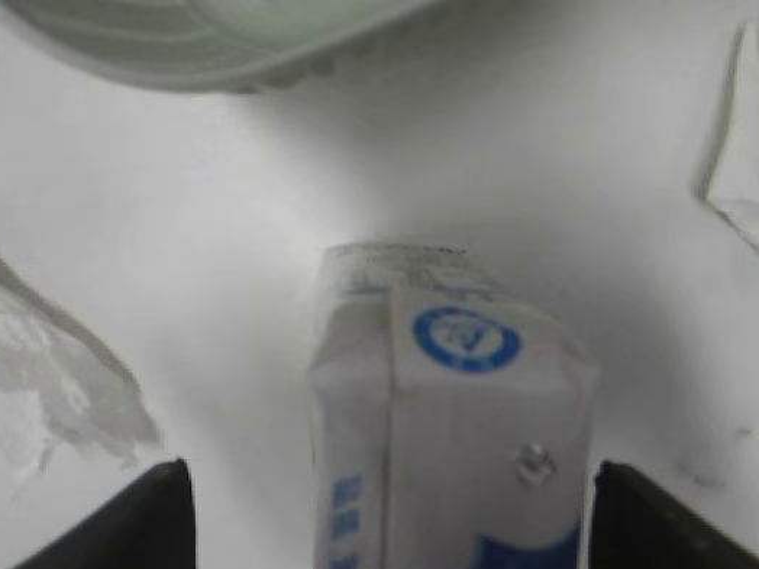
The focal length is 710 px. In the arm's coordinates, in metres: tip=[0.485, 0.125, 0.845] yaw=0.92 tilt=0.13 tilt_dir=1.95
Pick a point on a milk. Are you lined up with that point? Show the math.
Milk: pixel (452, 391)
Where the gripper would land: (393, 517)
Offset right in the image ≈ 0.005 m
Offset up in the image ≈ 0.030 m
Image right, in the arm's axes = (cos(yaw), sin(yaw)) = (cos(0.92), sin(0.92)) = (0.606, 0.796)
Image up, in the arm's axes = (-sin(yaw), cos(yaw)) = (-0.796, 0.606)
Move = offset right * image right + offset up * image up = 0.005 * (0.606, 0.796) + 0.030 * (-0.796, 0.606) = (-0.021, 0.022) m
Goal = tip + move = (0.485, 0.125) + (-0.021, 0.022) = (0.464, 0.147) m
Length of the move = sqrt((-0.021)^2 + 0.022^2) = 0.030 m
Lined up (within 0.02 m)? 0.030 >= 0.02, so no
